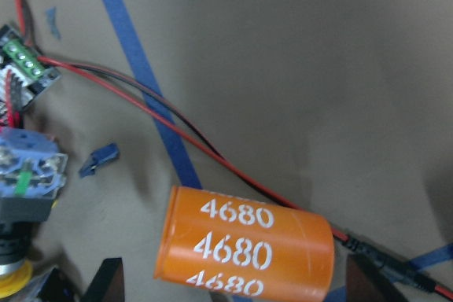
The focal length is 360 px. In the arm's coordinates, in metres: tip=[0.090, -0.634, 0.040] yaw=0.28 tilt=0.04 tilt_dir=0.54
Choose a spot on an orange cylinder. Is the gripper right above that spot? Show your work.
Orange cylinder: at (226, 244)
Spot straight below the gripper: (231, 261)
Error right in the image: about -0.002 m
Error up in the image: about 0.008 m
Image right, in the arm's axes = (cos(yaw), sin(yaw)) = (cos(0.28), sin(0.28)) = (0.961, 0.276)
Image up, in the arm's axes = (-sin(yaw), cos(yaw)) = (-0.276, 0.961)
Move = error right * image right + error up * image up = -0.002 * (0.961, 0.276) + 0.008 * (-0.276, 0.961) = (-0.004, 0.007) m
Target = tip + move = (0.090, -0.634) + (-0.004, 0.007) = (0.086, -0.627) m
Length of the move = sqrt((-0.004)^2 + 0.007^2) = 0.008 m
Lined up (within 0.02 m)? 0.008 < 0.02, so yes
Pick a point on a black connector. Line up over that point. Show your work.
Black connector: at (394, 269)
Spot straight below the gripper: (231, 261)
Error right in the image: about 0.096 m
Error up in the image: about -0.027 m
Image right, in the arm's axes = (cos(yaw), sin(yaw)) = (cos(0.28), sin(0.28)) = (0.961, 0.276)
Image up, in the arm's axes = (-sin(yaw), cos(yaw)) = (-0.276, 0.961)
Move = error right * image right + error up * image up = 0.096 * (0.961, 0.276) + (-0.027) * (-0.276, 0.961) = (0.100, 0.001) m
Target = tip + move = (0.090, -0.634) + (0.100, 0.001) = (0.190, -0.633) m
Length of the move = sqrt(0.100^2 + 0.001^2) = 0.100 m
Lined up before the move (within 0.02 m)? 0.100 >= 0.02, so no
